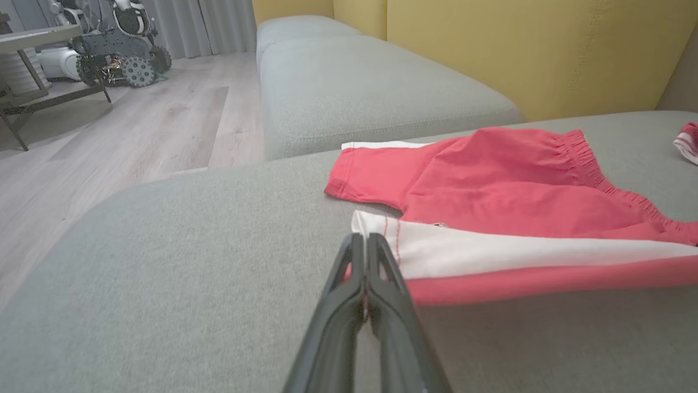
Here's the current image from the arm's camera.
Q1. Which is nearer to the camera, would you say: point (277, 373) or point (222, 9)?
A1. point (277, 373)

Q2. Checking: how far is point (320, 35) from my camera right now (centimetres)?
A2. 147.7

Q3. Determine the distance from point (518, 16) to point (222, 9). In centimetres, please.
A3. 311.3

Q4. Estimate the true distance between point (277, 373) and point (360, 102). In centimetres, please.
A4. 56.5

Q5. distance from point (519, 165) to point (89, 159) (centimetres)?
A5. 162.1

Q6. Which object has the greater depth, point (89, 159) or point (519, 165)?
A6. point (89, 159)

